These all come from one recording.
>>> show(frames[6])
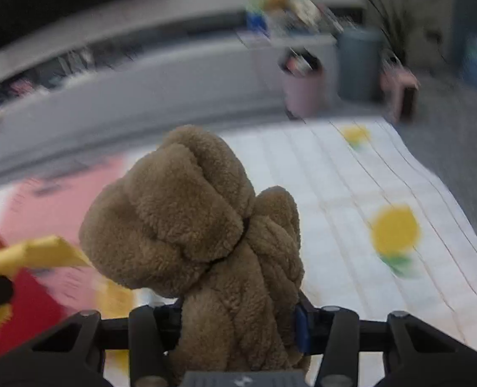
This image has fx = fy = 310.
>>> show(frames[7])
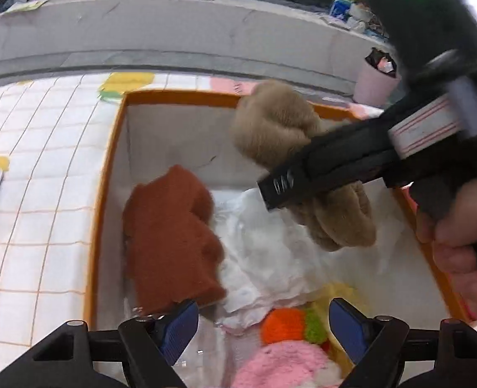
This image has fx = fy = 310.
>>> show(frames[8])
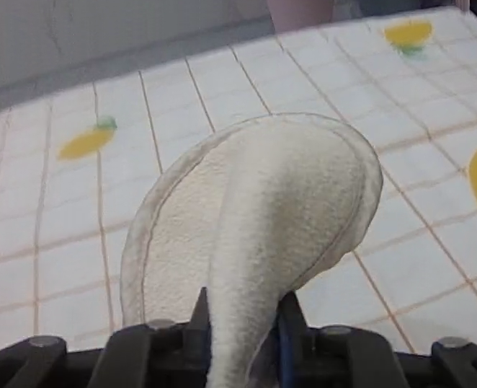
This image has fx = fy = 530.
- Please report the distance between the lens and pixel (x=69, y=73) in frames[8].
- About 1.6 meters
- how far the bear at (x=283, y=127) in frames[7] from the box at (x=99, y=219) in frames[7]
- About 0.1 meters
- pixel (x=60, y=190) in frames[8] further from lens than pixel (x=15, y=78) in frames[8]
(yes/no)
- No
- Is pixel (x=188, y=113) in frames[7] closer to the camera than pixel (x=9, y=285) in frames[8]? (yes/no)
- Yes
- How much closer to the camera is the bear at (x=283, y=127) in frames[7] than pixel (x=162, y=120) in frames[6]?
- 1.4 meters
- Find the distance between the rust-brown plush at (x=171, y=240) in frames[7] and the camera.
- About 0.2 meters
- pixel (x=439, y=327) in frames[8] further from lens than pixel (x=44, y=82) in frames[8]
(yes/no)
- No
